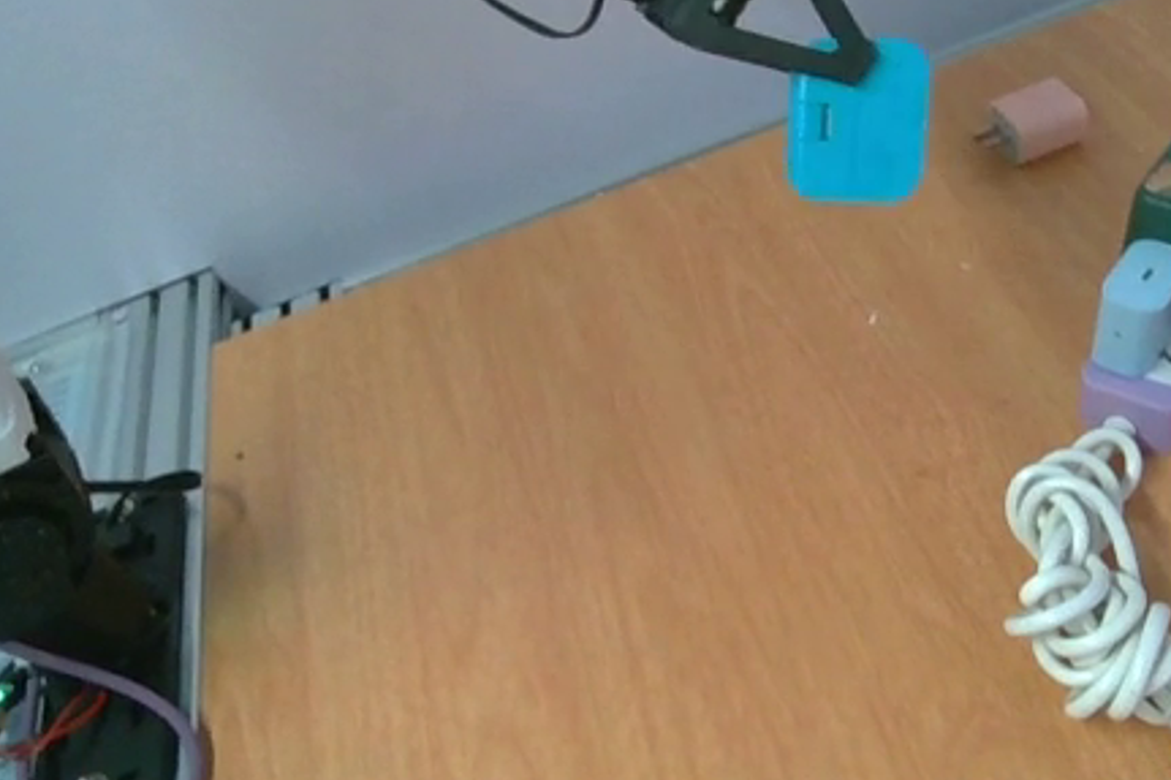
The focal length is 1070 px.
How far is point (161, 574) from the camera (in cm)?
57.7
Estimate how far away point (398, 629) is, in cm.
53.0
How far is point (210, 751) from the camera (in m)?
0.512
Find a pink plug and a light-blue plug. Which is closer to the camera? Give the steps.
Pink plug: at (1039, 118), depth ≈ 61.0 cm
Light-blue plug: at (1147, 281), depth ≈ 45.2 cm
Comparison: 45.2 < 61.0
Closer to the camera: light-blue plug
